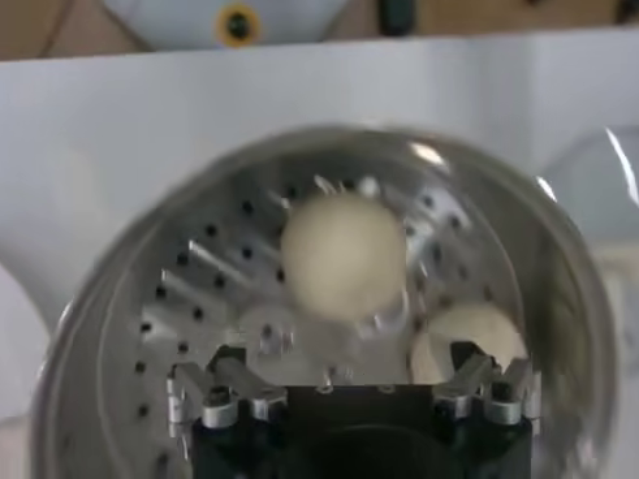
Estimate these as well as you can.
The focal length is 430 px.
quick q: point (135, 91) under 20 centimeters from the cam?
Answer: no
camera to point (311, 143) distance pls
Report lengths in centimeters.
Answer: about 19.3 centimeters
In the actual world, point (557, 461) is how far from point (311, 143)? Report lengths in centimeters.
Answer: about 24.3 centimeters
